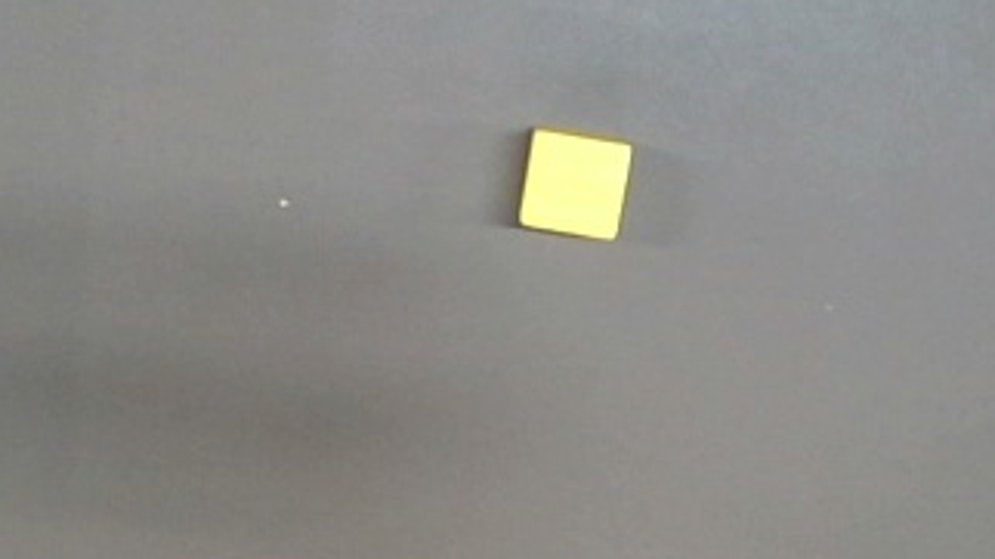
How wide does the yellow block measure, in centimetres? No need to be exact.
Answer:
5
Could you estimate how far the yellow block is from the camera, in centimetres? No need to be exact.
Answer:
60
